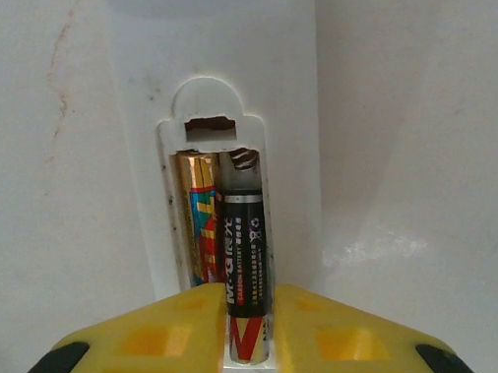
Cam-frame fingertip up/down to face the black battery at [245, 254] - Up
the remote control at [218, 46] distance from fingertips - 0.060 m
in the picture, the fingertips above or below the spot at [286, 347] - Above
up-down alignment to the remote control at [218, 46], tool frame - 0.058 m up
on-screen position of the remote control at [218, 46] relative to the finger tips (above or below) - Above
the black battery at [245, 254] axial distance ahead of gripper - 0.006 m
